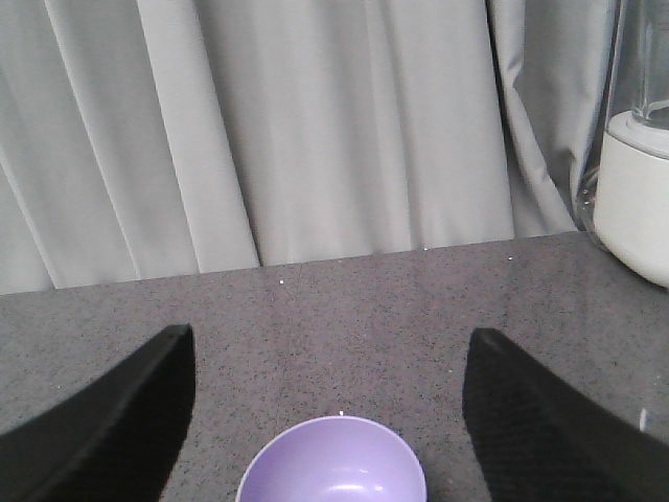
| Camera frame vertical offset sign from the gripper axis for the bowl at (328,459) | down |
